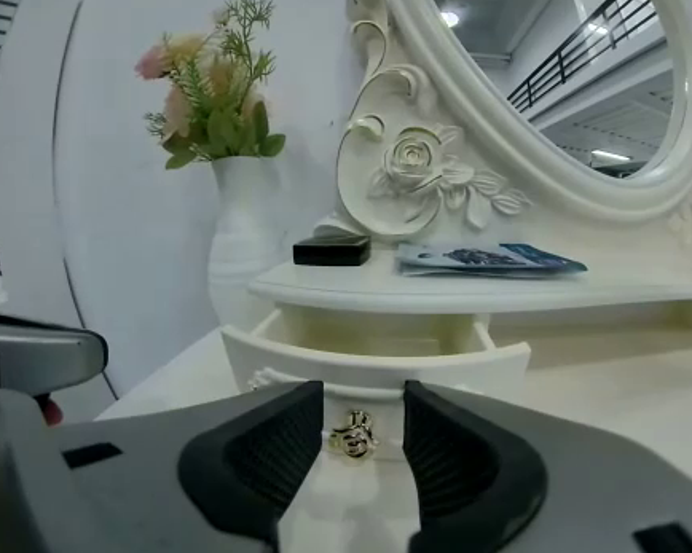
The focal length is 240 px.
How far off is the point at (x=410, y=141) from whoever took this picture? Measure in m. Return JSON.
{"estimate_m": 0.209}
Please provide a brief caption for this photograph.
Gripper before an ornate dressing table
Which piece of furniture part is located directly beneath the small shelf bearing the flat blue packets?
An open drawer
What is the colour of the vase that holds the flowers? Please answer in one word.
White
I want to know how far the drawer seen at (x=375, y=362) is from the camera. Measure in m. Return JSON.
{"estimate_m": 0.107}
